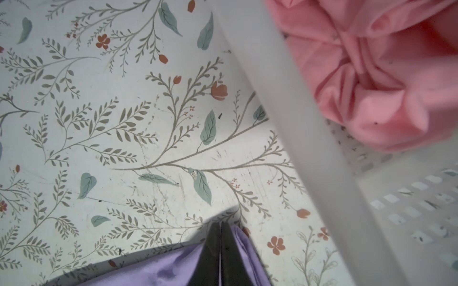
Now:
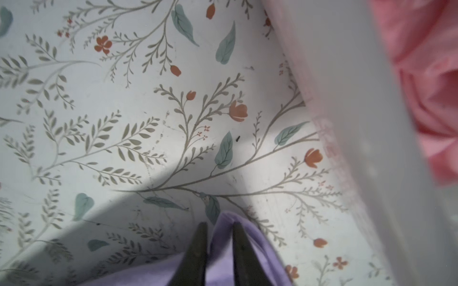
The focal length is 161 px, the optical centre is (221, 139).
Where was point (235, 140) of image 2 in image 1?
[217, 117]
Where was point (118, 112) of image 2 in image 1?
[116, 99]
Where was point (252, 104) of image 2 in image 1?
[231, 83]
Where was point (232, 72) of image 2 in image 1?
[212, 56]
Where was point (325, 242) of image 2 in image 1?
[308, 213]
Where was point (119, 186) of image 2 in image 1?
[118, 165]
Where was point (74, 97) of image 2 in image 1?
[80, 88]
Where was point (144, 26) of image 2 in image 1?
[136, 23]
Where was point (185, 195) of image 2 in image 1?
[175, 170]
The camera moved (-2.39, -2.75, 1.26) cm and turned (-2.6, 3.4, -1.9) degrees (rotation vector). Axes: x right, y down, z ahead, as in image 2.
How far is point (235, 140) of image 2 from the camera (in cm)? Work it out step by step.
Same point in image 1: (217, 117)
Lens distortion: small
Without the rotation = (217, 117) rotated by (2.6, -3.4, 1.9) degrees = (208, 109)
Shift in y = 109 − 140 = -31 px
Pixels from centre = 109 − 139 = -30 px
Depth = (focal length × move down − pixels from centre × move ahead) ÷ shift = (161 × (-2.75) − (-30) × 1.26) ÷ (-31) = (-442.75 − (-37.8)) ÷ (-31) = -404.95 ÷ (-31) = 13.1 cm
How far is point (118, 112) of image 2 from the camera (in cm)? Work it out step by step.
Same point in image 1: (116, 99)
Lens distortion: small
Without the rotation = (116, 99) rotated by (2.6, -3.4, 1.9) degrees = (102, 85)
Shift in y = 85 − 112 = -27 px
Pixels from centre = 85 − 139 = -54 px
Depth = (focal length × move down − pixels from centre × move ahead) ÷ shift = (161 × (-2.75) − (-54) × 1.26) ÷ (-27) = (-442.75 − (-68.04)) ÷ (-27) = -374.71 ÷ (-27) = 13.9 cm
